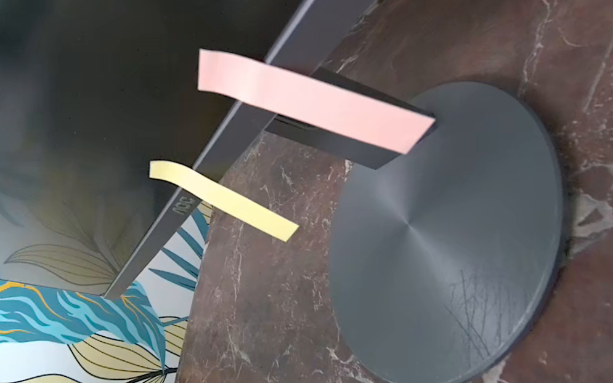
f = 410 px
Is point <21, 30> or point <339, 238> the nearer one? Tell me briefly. Point <21, 30> is closest.
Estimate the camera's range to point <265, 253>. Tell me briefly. It's about 22 inches away.
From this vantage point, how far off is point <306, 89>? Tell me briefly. Somewhere near 5 inches.
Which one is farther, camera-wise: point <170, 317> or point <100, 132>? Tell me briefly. Point <170, 317> is farther.
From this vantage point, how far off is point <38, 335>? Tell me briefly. 27 inches or so.
